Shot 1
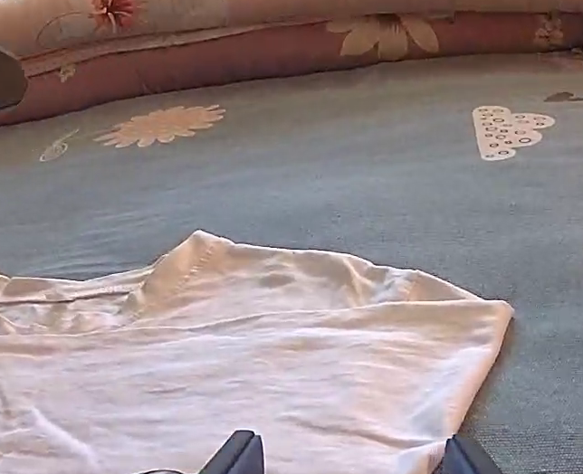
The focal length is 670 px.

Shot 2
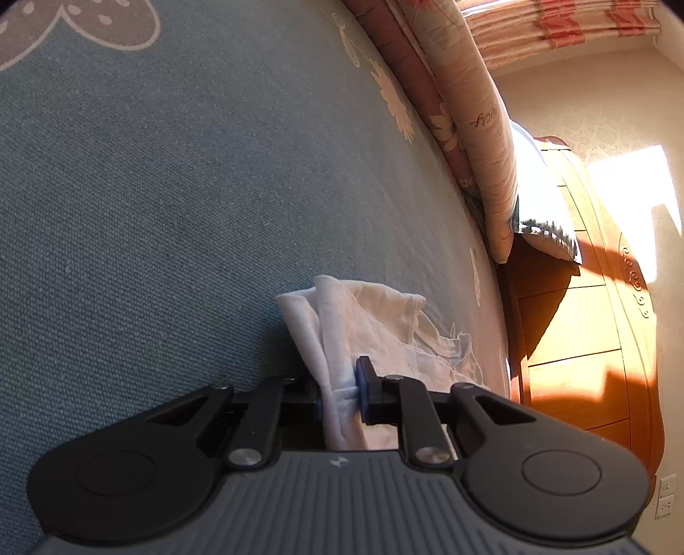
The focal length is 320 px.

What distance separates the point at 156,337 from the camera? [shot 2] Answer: Close to 8.9 centimetres.
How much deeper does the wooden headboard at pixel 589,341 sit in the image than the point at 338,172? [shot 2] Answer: 63.8 centimetres, approximately.
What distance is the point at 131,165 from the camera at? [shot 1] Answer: Close to 64.4 centimetres.
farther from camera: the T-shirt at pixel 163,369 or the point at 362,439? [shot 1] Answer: The T-shirt at pixel 163,369.
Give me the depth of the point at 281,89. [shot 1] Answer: Estimated at 81.0 centimetres.
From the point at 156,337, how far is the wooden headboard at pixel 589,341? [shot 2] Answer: Straight line: 122.5 centimetres.
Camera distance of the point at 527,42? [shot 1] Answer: The camera is 80.0 centimetres from the point at 527,42.
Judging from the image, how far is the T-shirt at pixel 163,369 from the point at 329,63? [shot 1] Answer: roughly 63.4 centimetres
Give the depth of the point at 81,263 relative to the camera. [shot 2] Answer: 7.1 centimetres.
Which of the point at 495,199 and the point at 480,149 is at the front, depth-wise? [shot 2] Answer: It's the point at 480,149.
